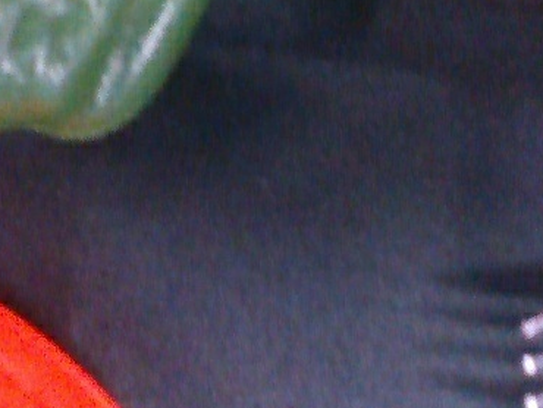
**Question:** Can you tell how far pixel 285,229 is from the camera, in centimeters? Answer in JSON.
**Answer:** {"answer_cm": 15.4}

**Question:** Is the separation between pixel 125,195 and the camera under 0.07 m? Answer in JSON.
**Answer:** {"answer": false}

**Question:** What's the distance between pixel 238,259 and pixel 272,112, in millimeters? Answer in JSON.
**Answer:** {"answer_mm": 26}

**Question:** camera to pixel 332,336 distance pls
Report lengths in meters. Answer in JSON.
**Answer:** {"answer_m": 0.155}

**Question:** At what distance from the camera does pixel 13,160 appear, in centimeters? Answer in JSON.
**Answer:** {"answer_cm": 15.4}

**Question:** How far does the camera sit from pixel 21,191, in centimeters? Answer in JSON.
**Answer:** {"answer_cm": 15.4}

